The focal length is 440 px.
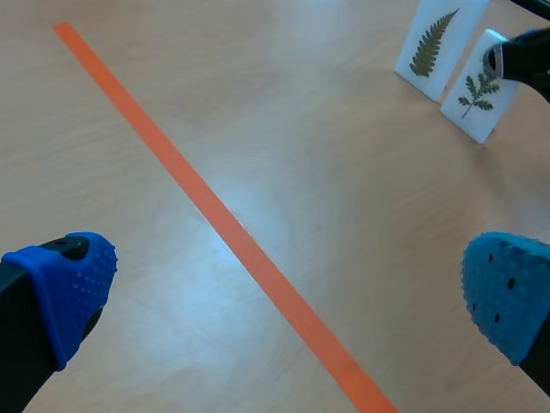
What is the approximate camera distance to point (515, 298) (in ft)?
0.305

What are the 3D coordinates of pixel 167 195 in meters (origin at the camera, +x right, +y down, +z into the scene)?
(-0.085, -0.008, 0.345)

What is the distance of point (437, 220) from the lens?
0.365 metres

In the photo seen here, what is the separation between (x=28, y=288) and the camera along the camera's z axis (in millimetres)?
78

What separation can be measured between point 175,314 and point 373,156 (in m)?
0.223

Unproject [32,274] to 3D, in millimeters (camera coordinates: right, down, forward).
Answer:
(-45, 13, 79)

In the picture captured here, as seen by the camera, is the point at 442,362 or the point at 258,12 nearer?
the point at 442,362

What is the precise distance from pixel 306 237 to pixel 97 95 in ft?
0.772

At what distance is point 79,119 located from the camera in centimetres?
38.1

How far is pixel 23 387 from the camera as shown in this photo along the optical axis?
0.077 metres

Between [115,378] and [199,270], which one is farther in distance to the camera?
[199,270]

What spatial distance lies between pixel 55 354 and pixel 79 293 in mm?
13

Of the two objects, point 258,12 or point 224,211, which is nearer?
point 224,211

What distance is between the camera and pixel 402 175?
0.390 meters

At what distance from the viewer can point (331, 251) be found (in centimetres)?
33.3

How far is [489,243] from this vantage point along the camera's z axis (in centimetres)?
10.0

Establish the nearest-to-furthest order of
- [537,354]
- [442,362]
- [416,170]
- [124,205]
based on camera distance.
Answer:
[537,354] → [442,362] → [124,205] → [416,170]

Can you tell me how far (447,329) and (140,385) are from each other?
210 mm

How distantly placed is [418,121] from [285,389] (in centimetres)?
29.3

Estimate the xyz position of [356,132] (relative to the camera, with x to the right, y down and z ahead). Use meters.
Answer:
(0.075, -0.069, 0.417)

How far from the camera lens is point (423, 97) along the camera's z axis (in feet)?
1.521

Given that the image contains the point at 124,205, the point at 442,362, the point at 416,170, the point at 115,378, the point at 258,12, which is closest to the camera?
the point at 115,378

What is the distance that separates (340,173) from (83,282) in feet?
1.014
